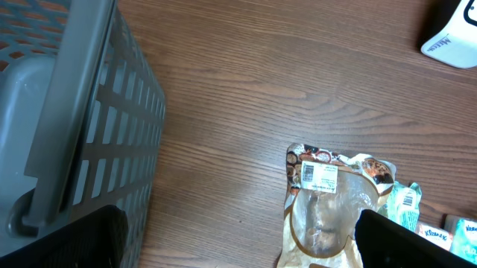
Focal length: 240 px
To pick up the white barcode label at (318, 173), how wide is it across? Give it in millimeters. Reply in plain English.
From the image, the width of the white barcode label at (318, 173) is estimated at 48 millimeters.
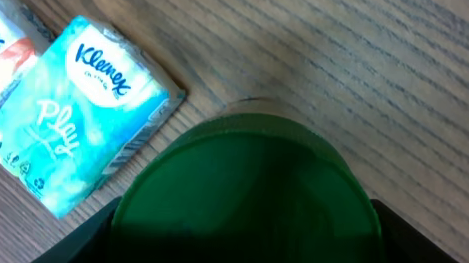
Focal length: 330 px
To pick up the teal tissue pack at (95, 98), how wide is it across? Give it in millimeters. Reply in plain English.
From the image, the width of the teal tissue pack at (95, 98) is estimated at 74 millimeters.
